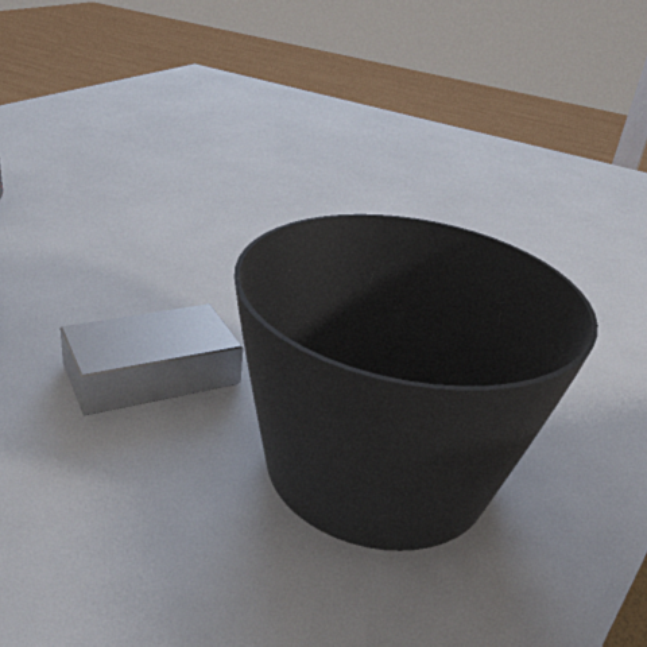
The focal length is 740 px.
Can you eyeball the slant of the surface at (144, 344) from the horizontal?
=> 0 deg
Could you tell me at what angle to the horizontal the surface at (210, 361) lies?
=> 90 deg
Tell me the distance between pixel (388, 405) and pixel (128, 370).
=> 12.8 cm
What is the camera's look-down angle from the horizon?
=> 30 deg
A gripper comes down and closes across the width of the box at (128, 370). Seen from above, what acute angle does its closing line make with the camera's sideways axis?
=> 58 deg
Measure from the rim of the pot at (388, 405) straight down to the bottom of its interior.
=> 7.0 cm
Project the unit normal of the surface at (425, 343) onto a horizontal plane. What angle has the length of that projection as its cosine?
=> 12 deg
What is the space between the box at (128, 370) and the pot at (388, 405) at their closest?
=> 2.4 cm
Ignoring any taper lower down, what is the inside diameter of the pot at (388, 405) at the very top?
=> 11.4 cm
